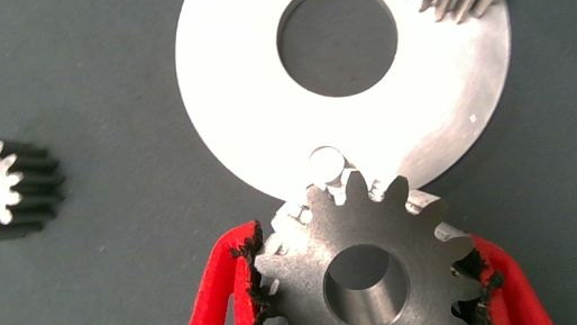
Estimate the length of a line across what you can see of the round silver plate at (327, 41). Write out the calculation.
Real span ≈ 13.0 cm
Edges: (176, 55), (507, 25)
Span in the image = sqrt((507 - 176)^2 + (55 - 25)^2) = 332 px
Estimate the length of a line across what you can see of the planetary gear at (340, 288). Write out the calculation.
Real span ≈ 3.4 cm
Edges: (270, 299), (458, 272)
Span in the image = sqrt((458 - 270)^2 + (299 - 272)^2) = 190 px
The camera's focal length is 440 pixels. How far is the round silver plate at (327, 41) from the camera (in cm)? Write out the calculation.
Depth = focal length * real span / span in the image = 440 * 13.0 / 332 = 17.2 cm
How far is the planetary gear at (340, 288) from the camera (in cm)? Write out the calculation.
Depth = focal length * real span / span in the image = 440 * 3.4 / 190 = 7.9 cm
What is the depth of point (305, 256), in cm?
7.8
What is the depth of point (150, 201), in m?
0.18
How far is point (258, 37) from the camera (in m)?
0.18
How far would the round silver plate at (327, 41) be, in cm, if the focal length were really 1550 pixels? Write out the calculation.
Depth = focal length * real span / span in the image = 1550 * 13.0 / 332 = 60.7 cm
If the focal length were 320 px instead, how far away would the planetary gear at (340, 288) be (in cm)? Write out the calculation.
Depth = focal length * real span / span in the image = 320 * 3.4 / 190 = 5.7 cm
